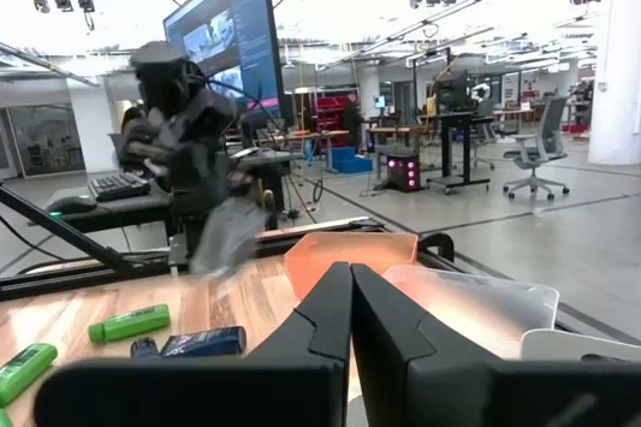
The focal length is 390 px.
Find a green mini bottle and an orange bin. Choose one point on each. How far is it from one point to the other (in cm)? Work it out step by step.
Green mini bottle: at (148, 319), depth ≈ 51.8 cm
Orange bin: at (380, 250), depth ≈ 61.3 cm
Gap in the image plane ≈ 33.4 cm
Depth gap = 61.3 − 51.8 = 9.5 cm
Total distance = √(gap in the image plane² + depth gap²) = √(33.4² + 9.5²) = 34.7 cm
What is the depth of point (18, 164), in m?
4.954
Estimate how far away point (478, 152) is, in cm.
641.4
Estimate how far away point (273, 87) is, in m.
1.059
